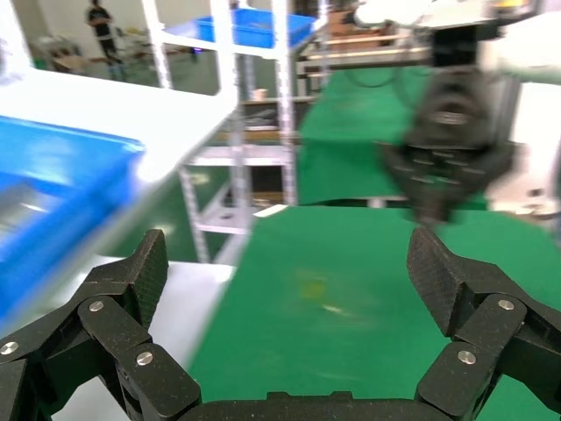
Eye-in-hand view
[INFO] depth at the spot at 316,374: 48.8 centimetres
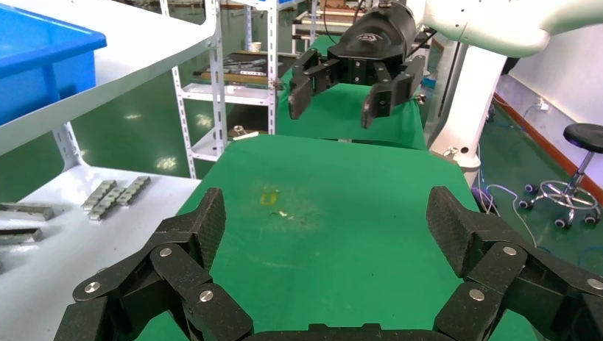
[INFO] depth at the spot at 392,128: 133.0 centimetres
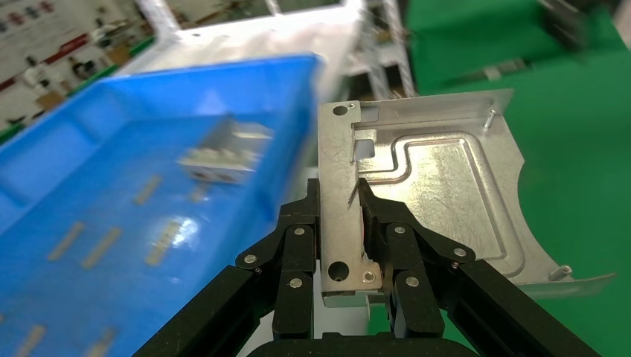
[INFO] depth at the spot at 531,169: 50.3 centimetres
